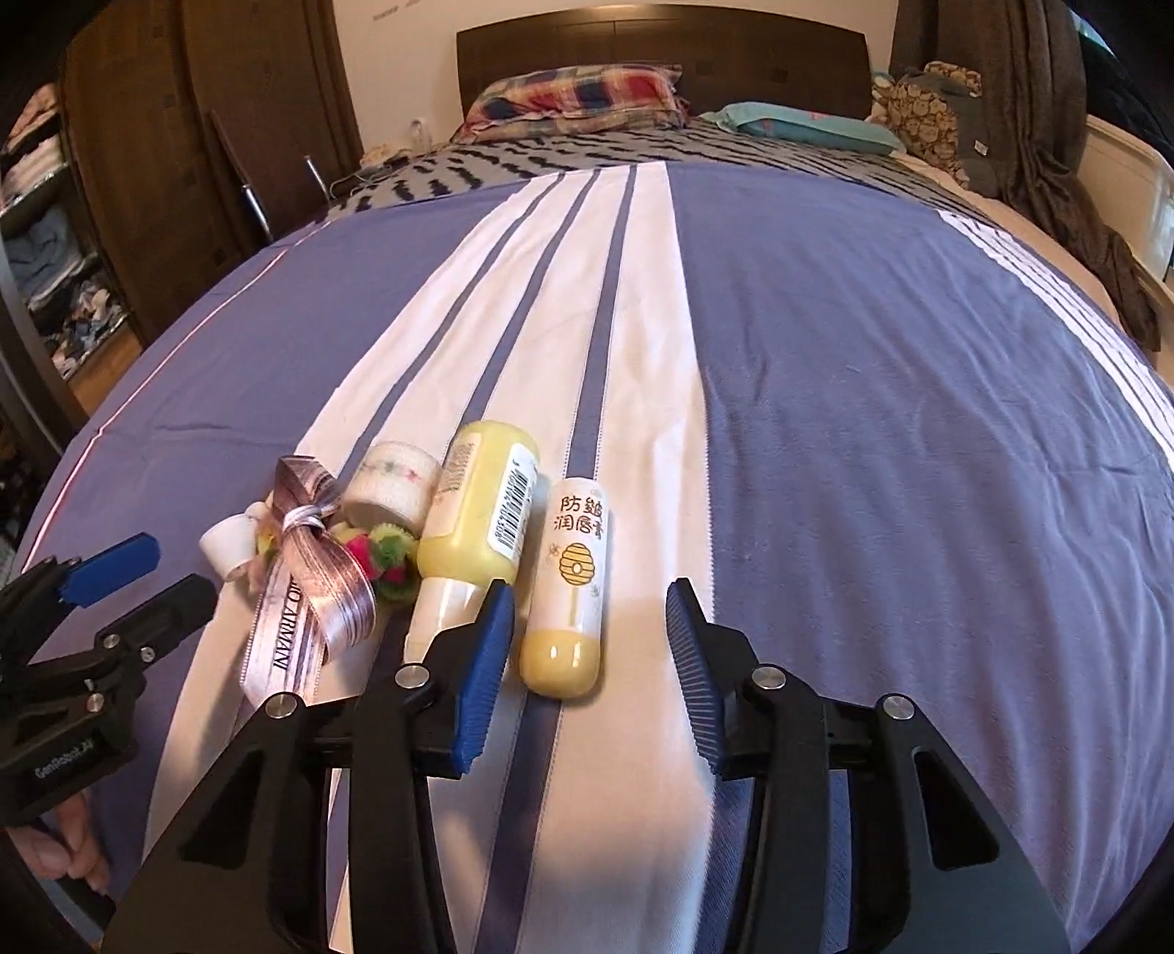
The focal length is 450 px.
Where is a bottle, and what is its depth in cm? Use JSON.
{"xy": [560, 643], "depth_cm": 11.1}
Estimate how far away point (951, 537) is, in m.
0.12
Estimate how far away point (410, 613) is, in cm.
13.7
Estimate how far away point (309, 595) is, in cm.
10.2
